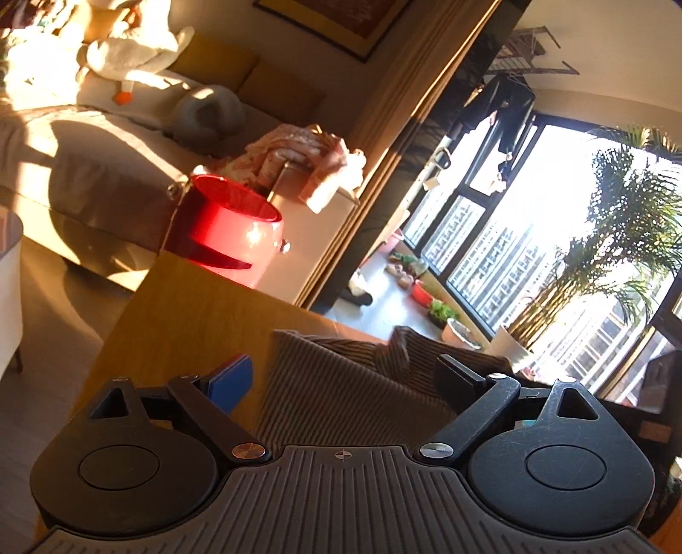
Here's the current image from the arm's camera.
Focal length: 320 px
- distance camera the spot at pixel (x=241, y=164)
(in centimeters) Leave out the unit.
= 88.3
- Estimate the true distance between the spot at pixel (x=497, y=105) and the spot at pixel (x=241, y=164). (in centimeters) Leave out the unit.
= 249.0
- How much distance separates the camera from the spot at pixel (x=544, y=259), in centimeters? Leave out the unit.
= 226.5
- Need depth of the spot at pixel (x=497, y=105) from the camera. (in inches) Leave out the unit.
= 89.3
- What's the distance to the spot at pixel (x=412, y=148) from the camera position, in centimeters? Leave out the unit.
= 139.2
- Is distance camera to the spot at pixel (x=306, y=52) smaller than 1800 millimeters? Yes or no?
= Yes
